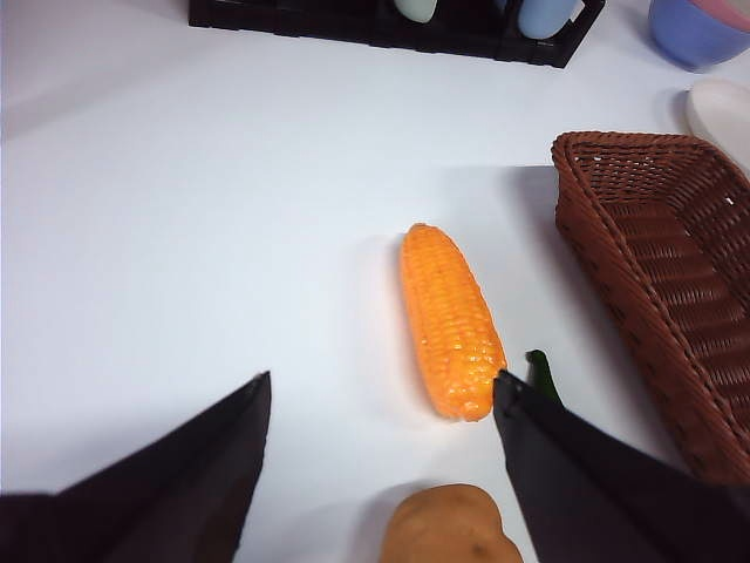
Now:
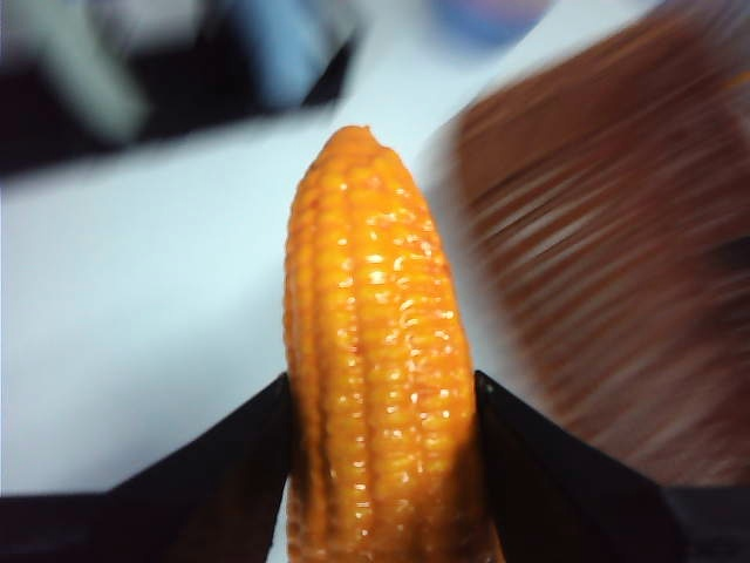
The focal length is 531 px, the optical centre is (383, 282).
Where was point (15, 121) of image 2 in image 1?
out of view
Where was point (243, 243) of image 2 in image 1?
[493, 131]
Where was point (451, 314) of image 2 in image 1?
moved
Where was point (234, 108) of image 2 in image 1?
[505, 29]
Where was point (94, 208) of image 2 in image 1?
[385, 70]
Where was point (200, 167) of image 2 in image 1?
[466, 68]
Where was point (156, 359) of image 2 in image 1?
[420, 186]
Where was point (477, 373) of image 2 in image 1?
on the gripper
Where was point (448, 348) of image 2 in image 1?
moved
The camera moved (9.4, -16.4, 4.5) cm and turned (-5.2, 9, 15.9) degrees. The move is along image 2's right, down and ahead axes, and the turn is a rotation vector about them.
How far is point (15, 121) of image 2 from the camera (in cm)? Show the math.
Match in image 1: out of view, so can't triangulate
Estimated depth: about 41.5 cm
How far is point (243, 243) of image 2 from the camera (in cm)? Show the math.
Match in image 1: (493, 131)
Lens distortion: small
Without the rotation = (493, 131) rotated by (5.2, -9, -15.9) degrees = (358, 67)
Disparity in y = 67 - 243 = -176 px
Pixels from centre = 67 - 282 = -215 px
Depth = (focal length * move down - pixels from centre * move ahead) / disparity = (531 * (-16.4) - (-215) * 4.5) / (-176) = (-8708.4 - (-967.5)) / (-176) = -7740.9 / (-176) = 44.0 cm
